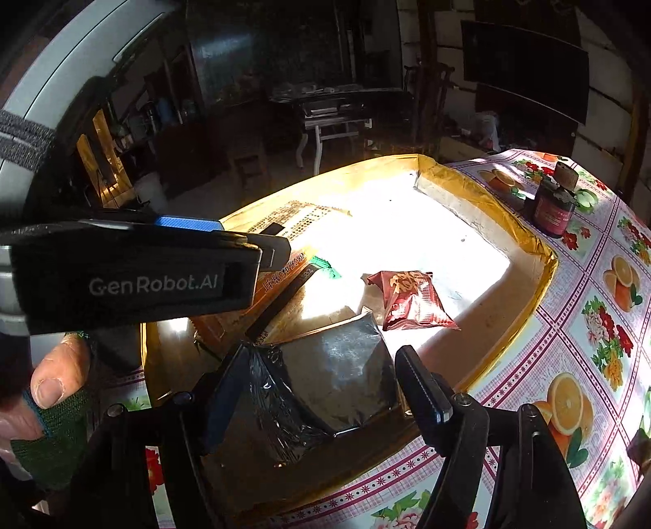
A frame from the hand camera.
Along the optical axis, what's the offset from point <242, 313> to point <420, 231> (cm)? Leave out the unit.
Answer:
7.9
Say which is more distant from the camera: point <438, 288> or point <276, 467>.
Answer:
point <438, 288>
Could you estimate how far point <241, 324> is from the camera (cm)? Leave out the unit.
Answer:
14.5
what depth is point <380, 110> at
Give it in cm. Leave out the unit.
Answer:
146.6
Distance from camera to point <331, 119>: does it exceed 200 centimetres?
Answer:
No
